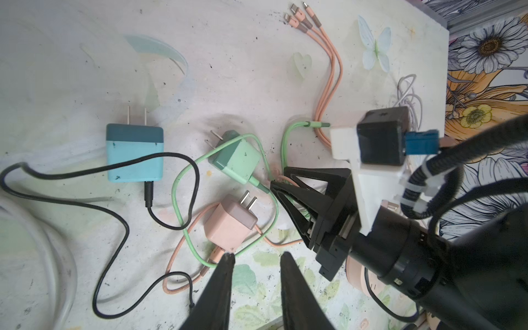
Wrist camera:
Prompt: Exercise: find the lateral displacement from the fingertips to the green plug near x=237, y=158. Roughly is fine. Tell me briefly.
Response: 2 cm to the left, more or less.

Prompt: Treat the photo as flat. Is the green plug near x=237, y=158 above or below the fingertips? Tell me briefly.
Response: In the photo, the green plug near x=237, y=158 is above the fingertips.

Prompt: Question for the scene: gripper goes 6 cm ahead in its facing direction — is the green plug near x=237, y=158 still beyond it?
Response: Yes.

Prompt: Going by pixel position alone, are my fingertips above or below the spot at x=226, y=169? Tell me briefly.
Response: In the camera image, the fingertips are below the spot at x=226, y=169.

